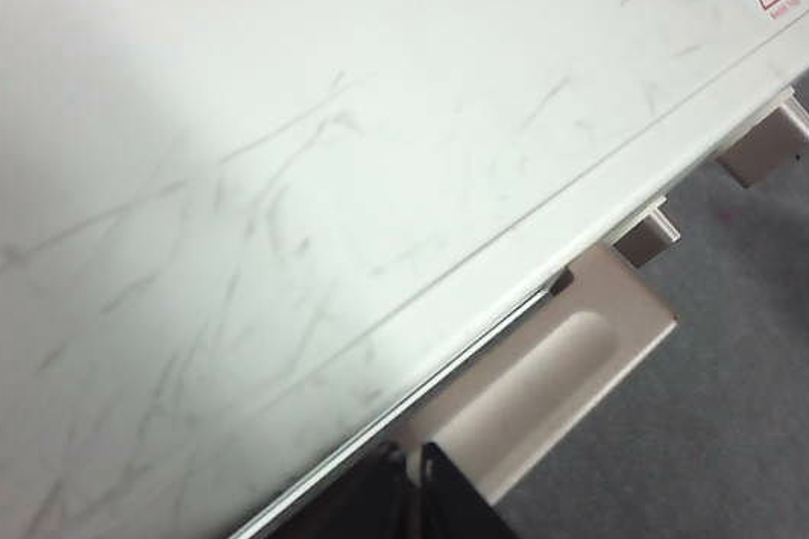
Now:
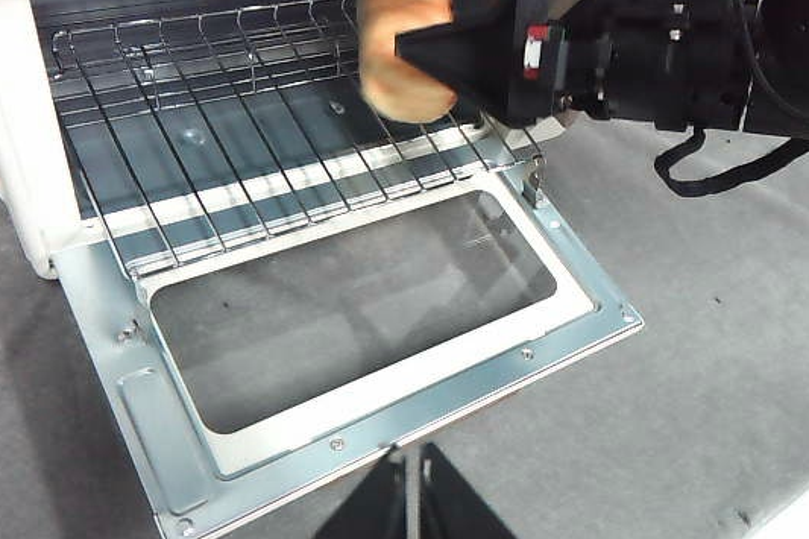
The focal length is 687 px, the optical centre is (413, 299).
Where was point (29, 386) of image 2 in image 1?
out of view
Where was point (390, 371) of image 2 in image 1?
out of view
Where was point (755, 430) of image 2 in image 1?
out of view
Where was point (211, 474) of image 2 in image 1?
out of view
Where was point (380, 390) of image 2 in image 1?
out of view
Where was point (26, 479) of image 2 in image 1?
out of view
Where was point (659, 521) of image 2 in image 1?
out of view
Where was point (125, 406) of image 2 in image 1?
out of view
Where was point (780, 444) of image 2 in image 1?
out of view
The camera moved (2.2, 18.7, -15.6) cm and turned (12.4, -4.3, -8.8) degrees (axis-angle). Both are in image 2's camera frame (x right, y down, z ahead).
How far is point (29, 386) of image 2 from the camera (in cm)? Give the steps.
In image 1: out of view, so can't triangulate
Depth ~ 35.0 cm
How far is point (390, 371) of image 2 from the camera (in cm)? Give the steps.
In image 1: out of view, so can't triangulate
Depth ~ 36.2 cm
